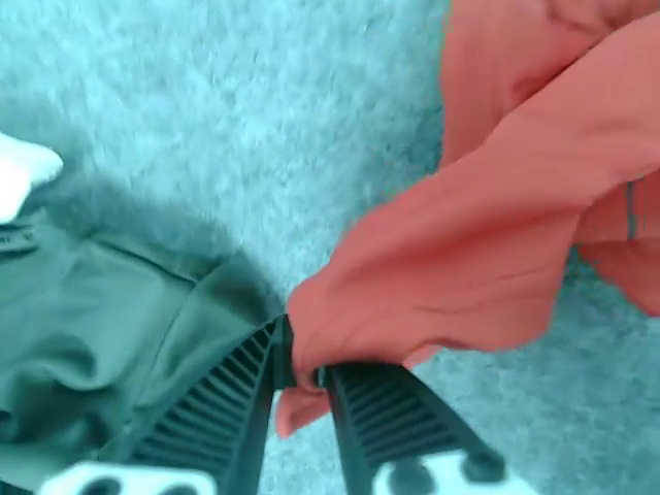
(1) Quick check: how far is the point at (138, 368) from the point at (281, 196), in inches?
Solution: Approx. 3.7 in
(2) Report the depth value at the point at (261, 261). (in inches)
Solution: Approx. 8.3 in
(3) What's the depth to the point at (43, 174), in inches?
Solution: Approx. 7.8 in
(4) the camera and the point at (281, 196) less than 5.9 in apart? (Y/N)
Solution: N
